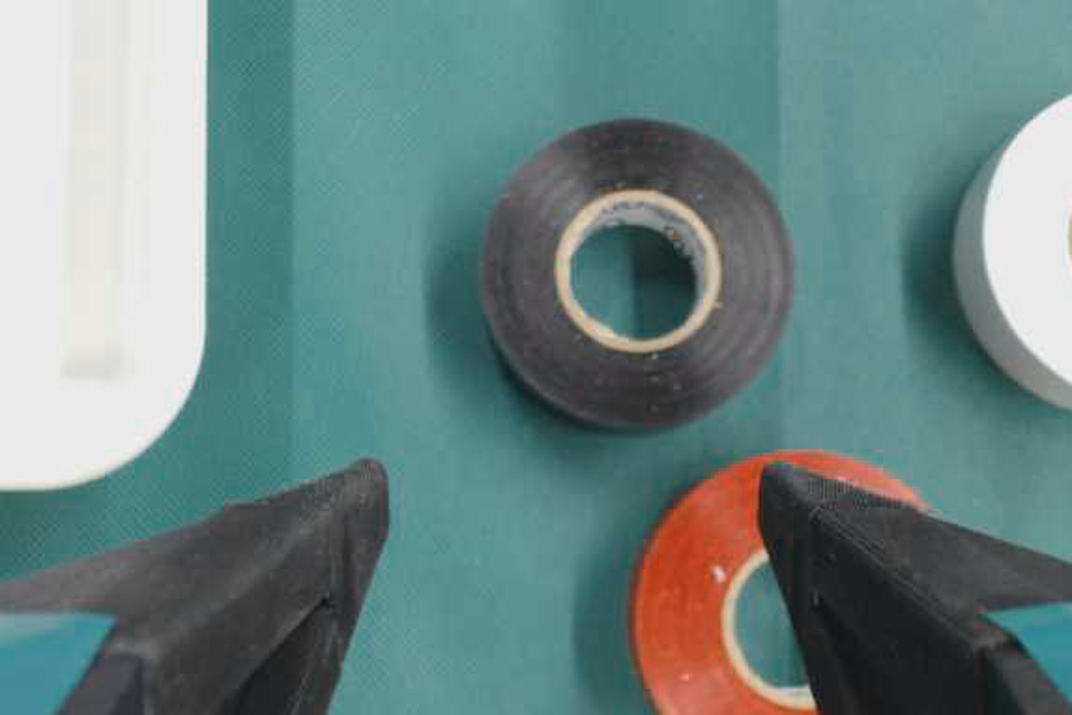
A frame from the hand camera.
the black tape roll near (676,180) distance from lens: 264 millimeters
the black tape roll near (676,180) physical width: 68 millimeters
